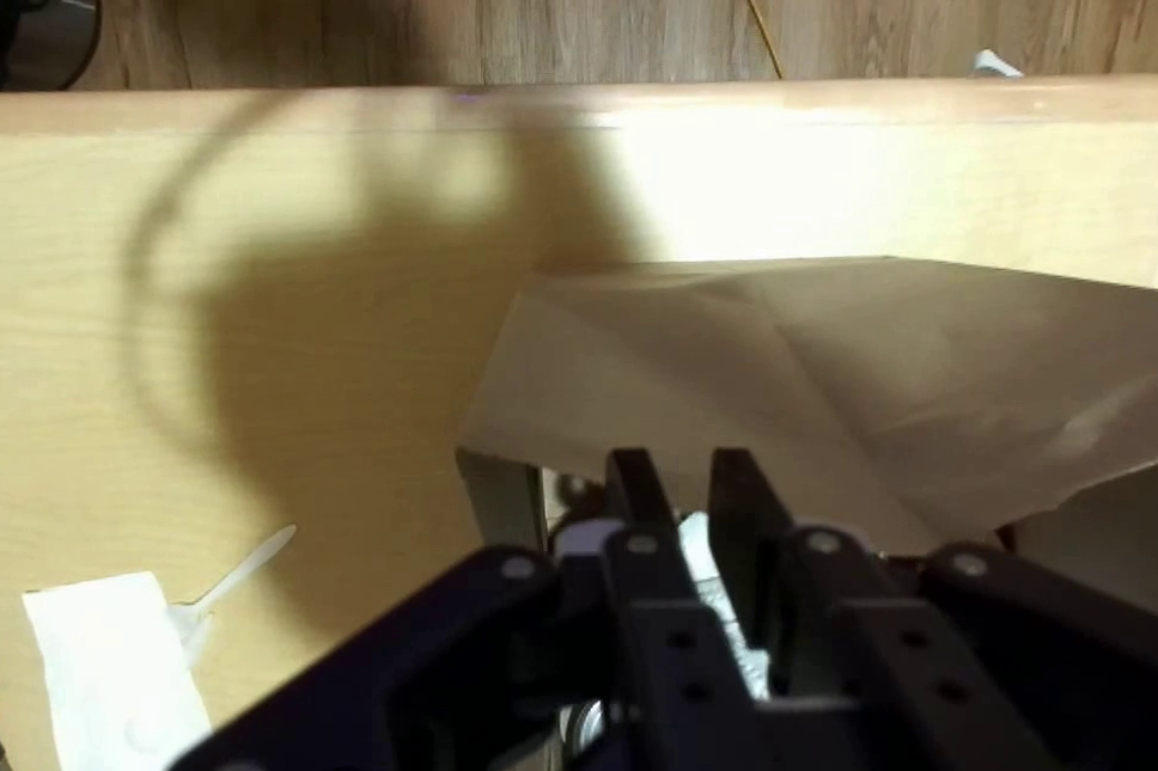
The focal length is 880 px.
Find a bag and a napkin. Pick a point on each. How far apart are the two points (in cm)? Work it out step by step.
Bag: pixel (908, 379), depth ≈ 27.3 cm
Napkin: pixel (111, 677), depth ≈ 65.4 cm
Difference in the image plane ≈ 47.4 cm
Depth difference = 65.4 - 27.3 = 38.1 cm
Straight-line distance = √(difference in the image plane² + depth difference²) = √(47.4² + 38.1²) = 60.8 cm
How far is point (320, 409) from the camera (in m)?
0.581
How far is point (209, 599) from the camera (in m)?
0.630
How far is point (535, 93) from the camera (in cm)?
52.1
